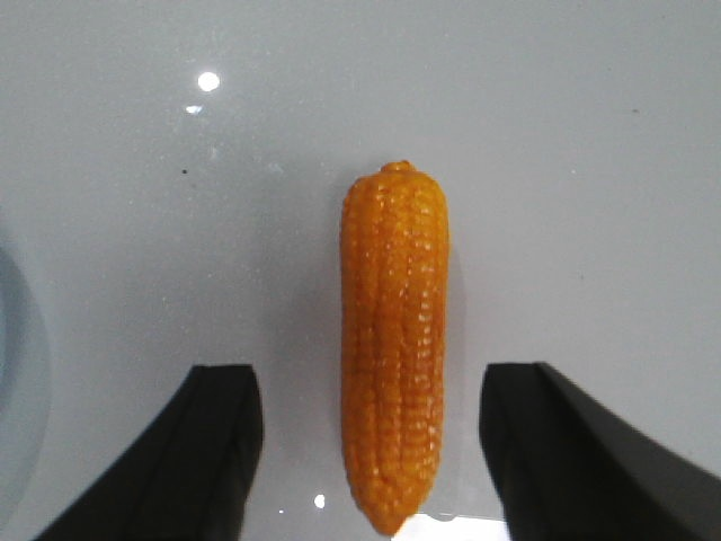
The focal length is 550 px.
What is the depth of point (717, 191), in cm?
25.8
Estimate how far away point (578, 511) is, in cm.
7.6
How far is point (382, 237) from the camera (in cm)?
20.6
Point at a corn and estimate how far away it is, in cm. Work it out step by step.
Pixel: (394, 225)
Opposite edges: (341, 348), (444, 348)
Size in pixels = 444 - 341 = 103 px
True size ~ 3.8 cm
Distance from the camera = focal length * true size / size in pixels = 550 * 3.8 / 103 = 20.3 cm
